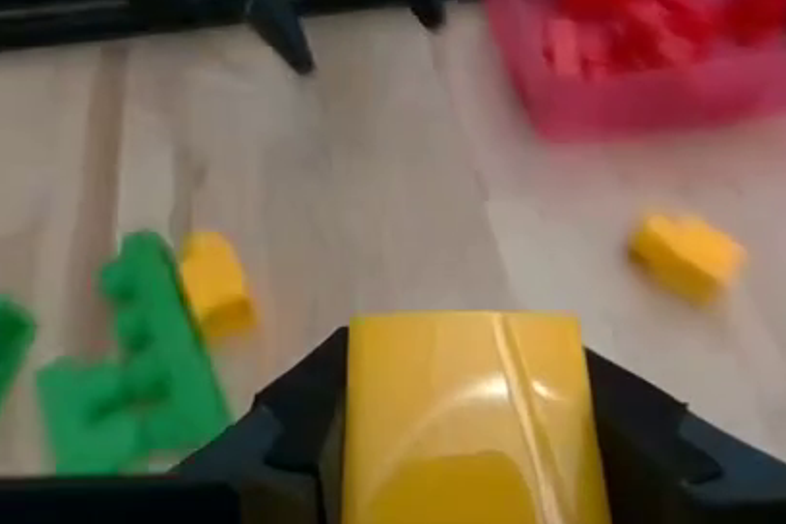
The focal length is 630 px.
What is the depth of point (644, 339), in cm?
35.8
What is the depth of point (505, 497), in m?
0.068
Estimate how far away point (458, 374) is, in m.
0.075
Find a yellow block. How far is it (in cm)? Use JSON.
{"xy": [476, 488], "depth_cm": 6.9}
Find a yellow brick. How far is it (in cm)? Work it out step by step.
Pixel: (213, 277)
Edges: (196, 232), (232, 334)
Size in the image = √((232 − 196)² + (334 − 232)²) = 108 px
True size ≈ 6.2 cm
Depth = focal length × true size / size in the image = 630 × 6.2 / 108 = 36.2 cm
